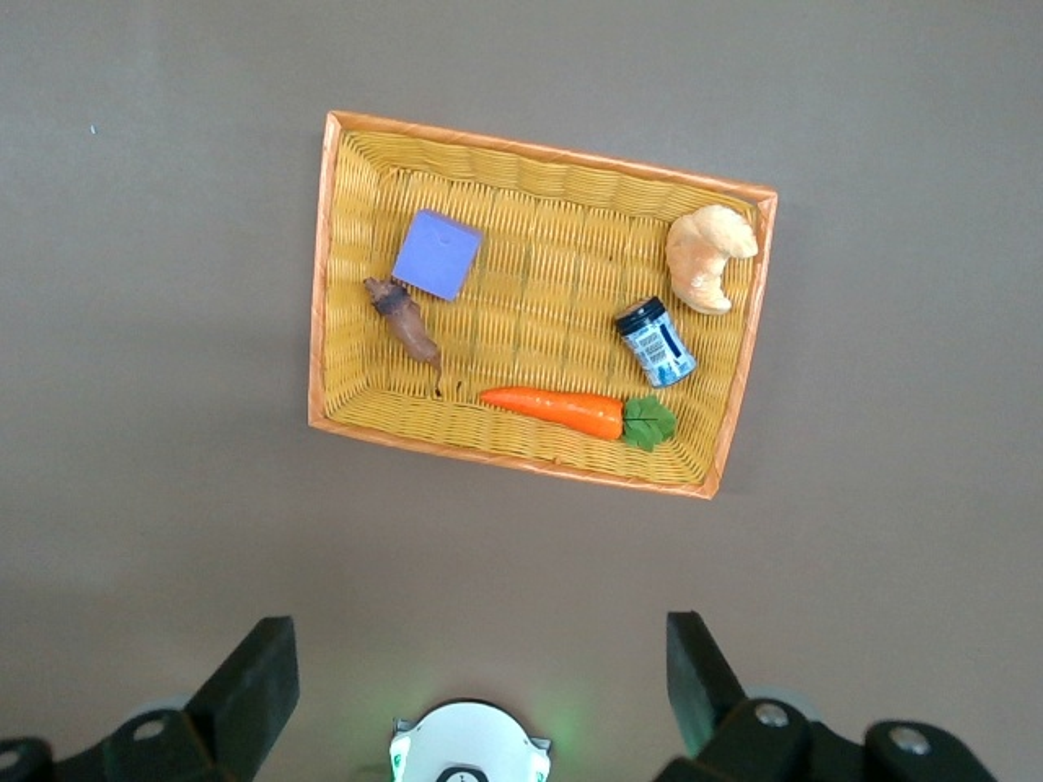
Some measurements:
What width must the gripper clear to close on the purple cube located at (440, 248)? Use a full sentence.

The real-world width of the purple cube located at (440, 248) is close to 0.061 m.

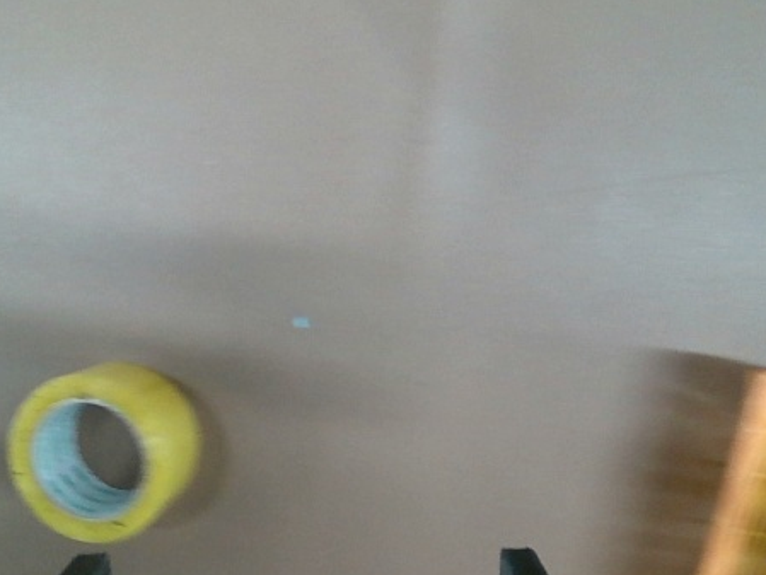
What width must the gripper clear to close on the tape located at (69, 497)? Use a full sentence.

The real-world width of the tape located at (69, 497) is close to 0.117 m.

